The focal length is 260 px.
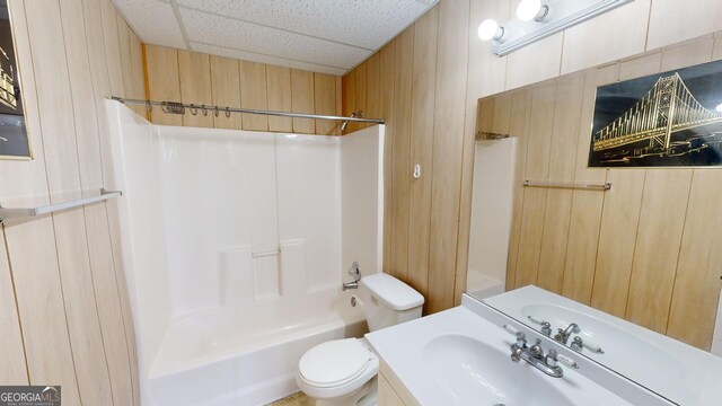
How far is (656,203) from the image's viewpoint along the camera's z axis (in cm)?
69

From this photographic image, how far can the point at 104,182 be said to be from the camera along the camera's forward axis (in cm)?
115

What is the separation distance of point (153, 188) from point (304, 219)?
108 centimetres

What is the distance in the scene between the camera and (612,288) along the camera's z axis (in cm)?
79

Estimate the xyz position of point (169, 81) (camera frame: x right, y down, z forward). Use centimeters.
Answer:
(-132, -84, 183)

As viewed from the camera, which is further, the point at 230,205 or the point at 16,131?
the point at 230,205

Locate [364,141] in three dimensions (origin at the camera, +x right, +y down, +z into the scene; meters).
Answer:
(0.03, -0.46, 2.00)

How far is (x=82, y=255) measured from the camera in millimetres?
939

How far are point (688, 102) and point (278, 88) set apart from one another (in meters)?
2.20

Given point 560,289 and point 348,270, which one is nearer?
point 560,289

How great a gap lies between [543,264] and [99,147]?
1841 mm

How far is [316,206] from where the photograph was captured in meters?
2.38

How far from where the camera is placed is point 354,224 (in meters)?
2.23

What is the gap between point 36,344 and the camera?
0.70 m

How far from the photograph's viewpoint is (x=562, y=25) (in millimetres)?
848

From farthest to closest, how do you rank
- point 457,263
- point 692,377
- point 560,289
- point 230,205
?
point 230,205
point 457,263
point 560,289
point 692,377

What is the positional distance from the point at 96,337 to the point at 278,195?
1395mm

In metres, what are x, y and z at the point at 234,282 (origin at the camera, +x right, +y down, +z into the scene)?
(-1.02, 0.64, 2.14)

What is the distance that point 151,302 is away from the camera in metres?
1.59

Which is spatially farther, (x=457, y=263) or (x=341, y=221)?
(x=341, y=221)

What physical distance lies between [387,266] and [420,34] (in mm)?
1442

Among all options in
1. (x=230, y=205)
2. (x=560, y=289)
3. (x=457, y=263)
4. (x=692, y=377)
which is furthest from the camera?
(x=230, y=205)

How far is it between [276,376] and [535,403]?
1508 millimetres
